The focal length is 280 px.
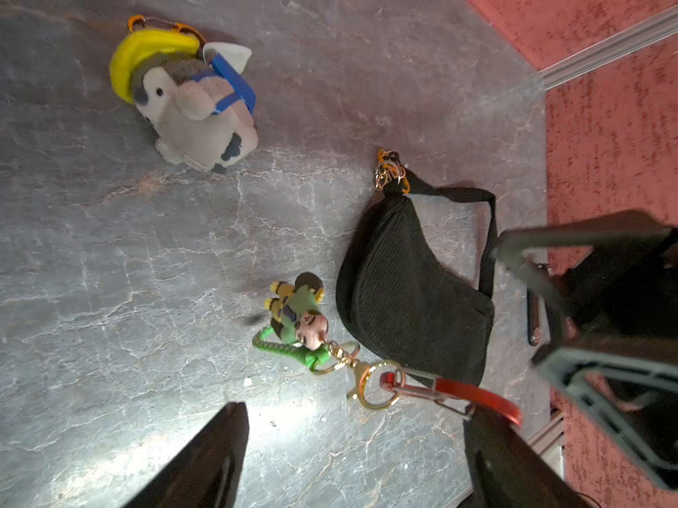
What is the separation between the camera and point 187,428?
0.724ft

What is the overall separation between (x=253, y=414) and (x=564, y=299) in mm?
244

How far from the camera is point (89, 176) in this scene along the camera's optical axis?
7.64 inches

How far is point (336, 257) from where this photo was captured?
0.30 m

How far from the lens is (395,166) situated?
1.089 feet

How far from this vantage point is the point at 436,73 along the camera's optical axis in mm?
401

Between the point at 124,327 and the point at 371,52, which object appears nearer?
the point at 124,327

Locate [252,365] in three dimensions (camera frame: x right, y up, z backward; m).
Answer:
(-0.073, -0.088, -0.248)

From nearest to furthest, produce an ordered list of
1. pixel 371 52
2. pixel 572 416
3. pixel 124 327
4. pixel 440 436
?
pixel 124 327 < pixel 371 52 < pixel 440 436 < pixel 572 416

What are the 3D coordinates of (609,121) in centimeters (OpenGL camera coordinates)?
(57.2, 26.2, -56.7)

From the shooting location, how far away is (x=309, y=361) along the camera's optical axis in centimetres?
17.0

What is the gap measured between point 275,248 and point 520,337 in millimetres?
503

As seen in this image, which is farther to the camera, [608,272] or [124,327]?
[124,327]

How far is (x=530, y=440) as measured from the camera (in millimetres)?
535

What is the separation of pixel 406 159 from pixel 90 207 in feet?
1.02

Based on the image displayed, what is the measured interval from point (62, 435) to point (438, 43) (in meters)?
0.55

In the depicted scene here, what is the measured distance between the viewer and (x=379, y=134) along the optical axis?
337mm

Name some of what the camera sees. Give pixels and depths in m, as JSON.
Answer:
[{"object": "penguin plush", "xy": [188, 100], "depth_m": 0.173}, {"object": "black half-moon bag", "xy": [413, 299], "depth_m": 0.328}]
